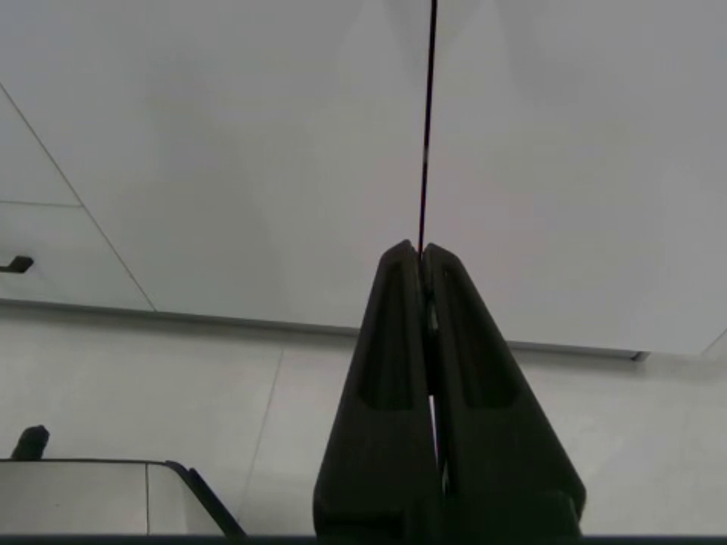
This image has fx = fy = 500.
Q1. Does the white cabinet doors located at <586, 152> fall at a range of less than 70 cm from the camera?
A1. Yes.

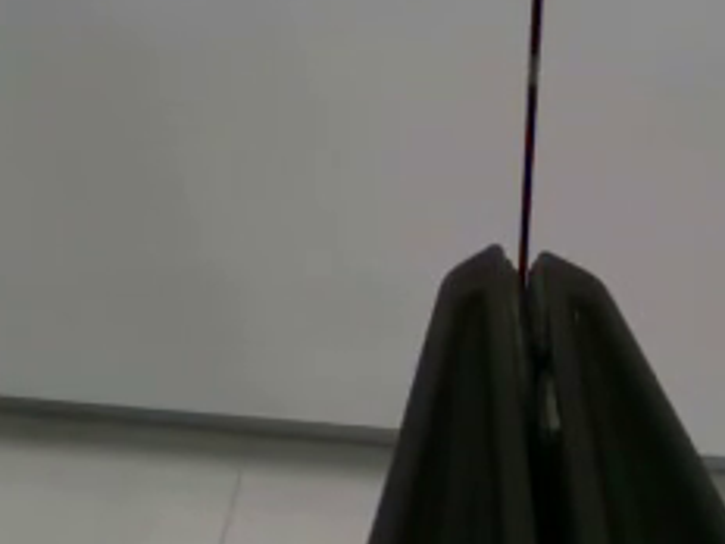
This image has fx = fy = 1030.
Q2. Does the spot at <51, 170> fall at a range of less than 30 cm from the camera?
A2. No.

